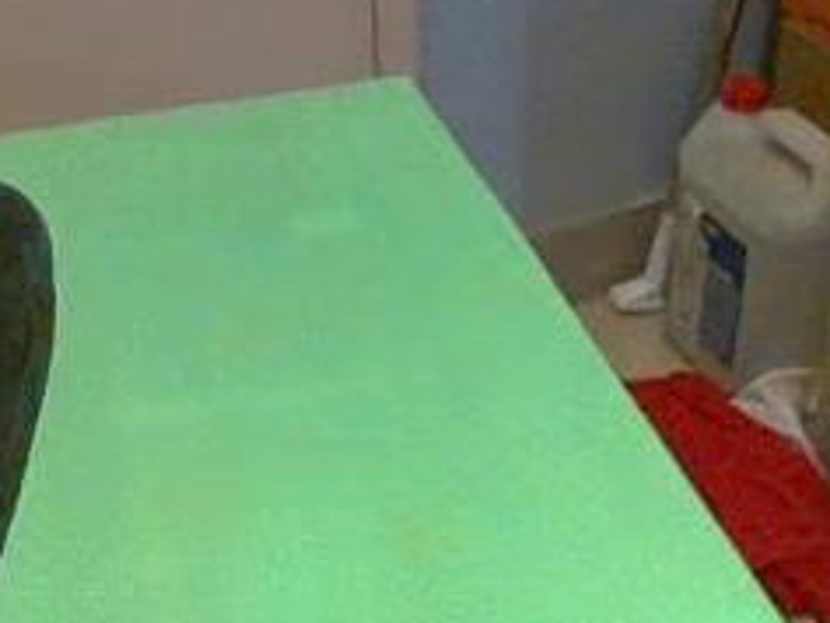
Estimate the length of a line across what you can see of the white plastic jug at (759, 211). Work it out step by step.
Actual span ≈ 21.7 cm
Opposite edges: (742, 384), (770, 109)
Span in the image = √((770 - 742)² + (384 - 109)²) = 276 px
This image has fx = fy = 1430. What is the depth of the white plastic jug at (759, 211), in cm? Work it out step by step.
Distance from the camera = focal length × actual span / span in the image = 1430 × 21.7 / 276 = 112.4 cm
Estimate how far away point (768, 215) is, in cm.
106.2
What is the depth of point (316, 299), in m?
0.482
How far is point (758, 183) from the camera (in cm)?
108.1
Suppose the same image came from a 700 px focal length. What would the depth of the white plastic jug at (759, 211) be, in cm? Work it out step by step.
Distance from the camera = focal length × actual span / span in the image = 700 × 21.7 / 276 = 55.0 cm
